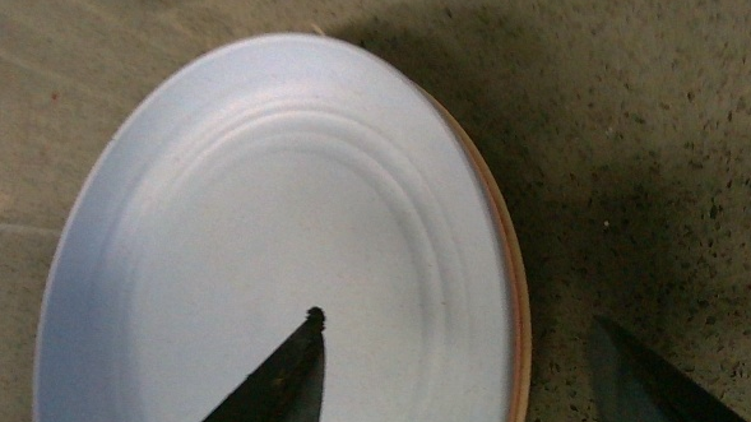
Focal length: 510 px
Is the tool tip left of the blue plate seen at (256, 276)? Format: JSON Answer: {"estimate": false}
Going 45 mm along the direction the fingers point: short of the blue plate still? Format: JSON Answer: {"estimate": true}
